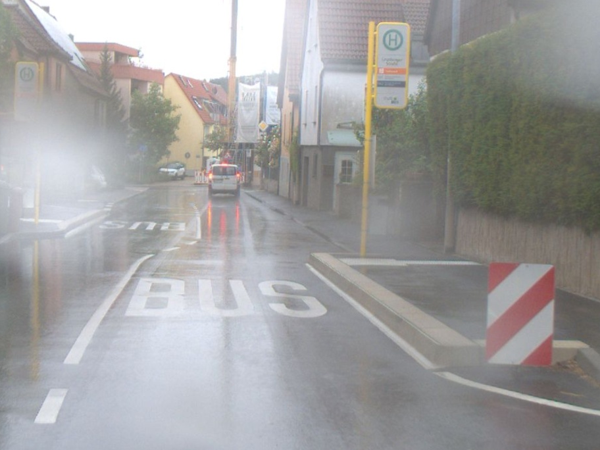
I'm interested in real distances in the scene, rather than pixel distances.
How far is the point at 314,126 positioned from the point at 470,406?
34255mm

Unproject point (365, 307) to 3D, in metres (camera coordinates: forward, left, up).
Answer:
(8.48, -0.51, -0.62)

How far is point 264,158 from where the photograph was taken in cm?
7620

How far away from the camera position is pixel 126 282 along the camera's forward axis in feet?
47.6

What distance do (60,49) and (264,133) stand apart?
80.3 ft

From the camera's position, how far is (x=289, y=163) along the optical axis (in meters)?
55.9

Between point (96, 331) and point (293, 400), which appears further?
point (96, 331)

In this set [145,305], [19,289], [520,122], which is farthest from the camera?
[19,289]

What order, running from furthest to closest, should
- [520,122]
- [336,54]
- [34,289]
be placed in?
[336,54]
[34,289]
[520,122]

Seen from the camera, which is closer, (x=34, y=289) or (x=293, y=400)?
(x=293, y=400)

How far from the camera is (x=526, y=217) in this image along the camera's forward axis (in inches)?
596

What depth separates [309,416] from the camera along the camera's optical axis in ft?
27.7

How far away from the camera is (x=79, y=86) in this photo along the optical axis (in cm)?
6313

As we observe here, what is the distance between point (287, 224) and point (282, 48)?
51231 millimetres

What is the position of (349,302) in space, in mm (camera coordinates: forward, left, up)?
(8482, -382, -583)

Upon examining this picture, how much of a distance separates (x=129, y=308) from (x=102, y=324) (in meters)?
0.94

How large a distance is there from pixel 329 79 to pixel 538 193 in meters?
25.9

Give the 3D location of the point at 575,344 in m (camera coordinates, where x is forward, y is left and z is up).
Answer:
(8.42, -2.09, -0.86)

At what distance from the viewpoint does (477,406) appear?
834 cm

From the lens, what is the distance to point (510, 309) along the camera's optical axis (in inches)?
329

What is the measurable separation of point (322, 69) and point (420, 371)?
32594mm

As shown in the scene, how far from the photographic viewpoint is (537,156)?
545 inches

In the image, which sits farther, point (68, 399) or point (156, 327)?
point (156, 327)
